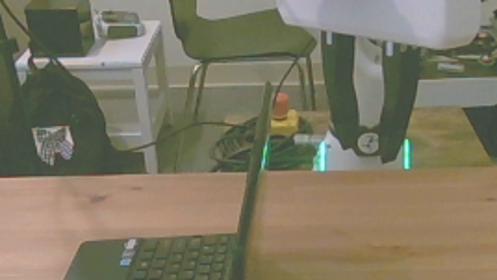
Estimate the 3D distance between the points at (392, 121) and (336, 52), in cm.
8.0
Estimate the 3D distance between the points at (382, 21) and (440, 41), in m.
0.055
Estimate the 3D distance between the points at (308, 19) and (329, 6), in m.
0.031
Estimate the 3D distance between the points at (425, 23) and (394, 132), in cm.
10.0
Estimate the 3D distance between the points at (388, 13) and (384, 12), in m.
0.004
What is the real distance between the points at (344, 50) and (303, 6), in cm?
5.0
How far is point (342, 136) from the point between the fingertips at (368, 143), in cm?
2.8
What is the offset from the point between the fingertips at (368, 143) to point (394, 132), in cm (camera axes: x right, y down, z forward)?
1.4, -0.4, -4.1
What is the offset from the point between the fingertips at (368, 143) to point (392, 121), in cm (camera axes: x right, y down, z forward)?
1.1, -1.2, -4.8
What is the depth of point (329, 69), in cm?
60.4
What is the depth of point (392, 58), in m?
0.535
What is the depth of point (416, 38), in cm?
50.0
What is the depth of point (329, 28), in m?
0.592
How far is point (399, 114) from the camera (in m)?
0.558
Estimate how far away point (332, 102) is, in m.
0.612
